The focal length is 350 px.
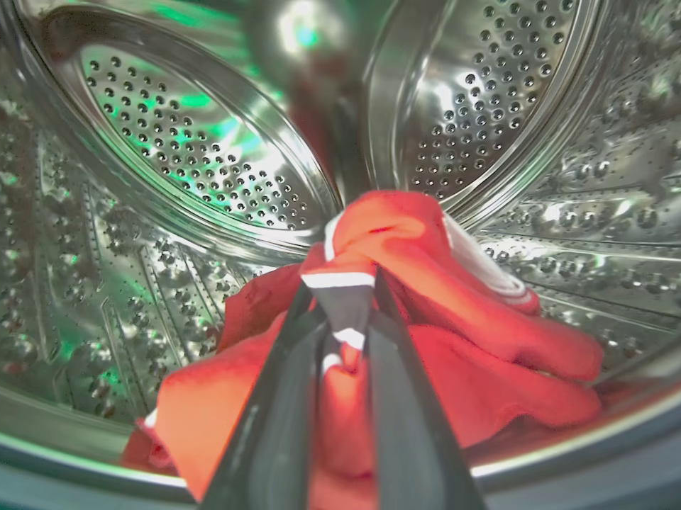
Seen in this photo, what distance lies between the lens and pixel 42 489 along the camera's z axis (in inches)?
5.22

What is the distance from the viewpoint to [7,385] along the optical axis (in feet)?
0.498

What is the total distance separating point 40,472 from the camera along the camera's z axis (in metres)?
0.135

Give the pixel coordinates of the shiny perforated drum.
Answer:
[196, 156]

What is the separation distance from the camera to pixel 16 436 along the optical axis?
13.9 centimetres

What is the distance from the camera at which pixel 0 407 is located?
0.142m

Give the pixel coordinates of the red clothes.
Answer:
(466,354)
